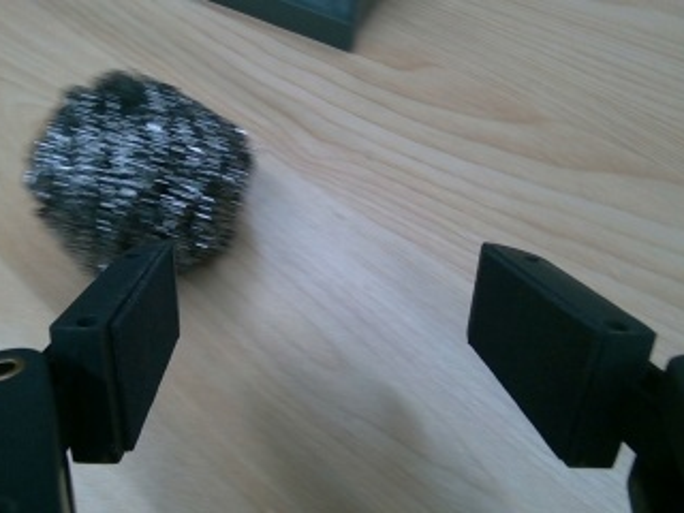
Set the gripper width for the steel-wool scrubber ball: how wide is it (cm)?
5.7 cm

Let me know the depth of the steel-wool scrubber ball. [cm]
11.7 cm

